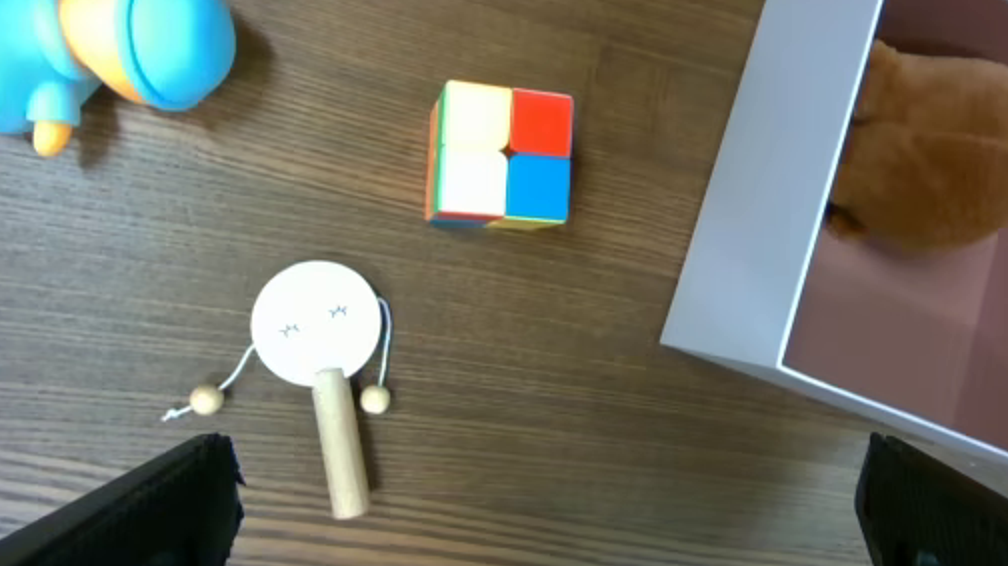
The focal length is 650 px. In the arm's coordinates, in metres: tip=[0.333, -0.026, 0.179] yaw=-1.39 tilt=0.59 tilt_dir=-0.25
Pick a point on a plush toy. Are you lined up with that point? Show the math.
Plush toy: pixel (947, 157)
Spot straight below the gripper: (424, 346)
Error right in the picture ≈ 0.210 m
Error up in the picture ≈ 0.084 m
Picture right, in the arm's axes = (cos(yaw), sin(yaw)) = (cos(-1.39), sin(-1.39)) = (0.180, -0.984)
Picture up, in the arm's axes = (-sin(yaw), cos(yaw)) = (0.984, 0.180)
Move = error right * picture right + error up * picture up = 0.210 * (0.180, -0.984) + 0.084 * (0.984, 0.180) = (0.120, -0.192) m
Target = tip + move = (0.333, -0.026) + (0.120, -0.192) = (0.453, -0.218) m
Length of the move = sqrt(0.120^2 + (-0.192)^2) = 0.226 m
Lined up (within 0.02 m)? 0.226 >= 0.02, so no
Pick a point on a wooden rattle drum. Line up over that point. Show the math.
Wooden rattle drum: pixel (317, 313)
Spot straight below the gripper: (424, 346)
Error right in the picture ≈ -0.044 m
Error up in the picture ≈ 0.015 m
Picture right, in the arm's axes = (cos(yaw), sin(yaw)) = (cos(-1.39), sin(-1.39)) = (0.180, -0.984)
Picture up, in the arm's axes = (-sin(yaw), cos(yaw)) = (0.984, 0.180)
Move = error right * picture right + error up * picture up = -0.044 * (0.180, -0.984) + 0.015 * (0.984, 0.180) = (0.007, 0.046) m
Target = tip + move = (0.333, -0.026) + (0.007, 0.046) = (0.340, 0.020) m
Length of the move = sqrt(0.007^2 + 0.046^2) = 0.047 m
Lined up before the move (within 0.02 m)? 0.047 >= 0.02, so no
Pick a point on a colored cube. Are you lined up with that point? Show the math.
Colored cube: pixel (499, 179)
Spot straight below the gripper: (424, 346)
Error right in the picture ≈ 0.021 m
Error up in the picture ≈ 0.066 m
Picture right, in the arm's axes = (cos(yaw), sin(yaw)) = (cos(-1.39), sin(-1.39)) = (0.180, -0.984)
Picture up, in the arm's axes = (-sin(yaw), cos(yaw)) = (0.984, 0.180)
Move = error right * picture right + error up * picture up = 0.021 * (0.180, -0.984) + 0.066 * (0.984, 0.180) = (0.069, -0.009) m
Target = tip + move = (0.333, -0.026) + (0.069, -0.009) = (0.402, -0.035) m
Length of the move = sqrt(0.069^2 + (-0.009)^2) = 0.070 m
Lined up (within 0.02 m)? 0.070 >= 0.02, so no
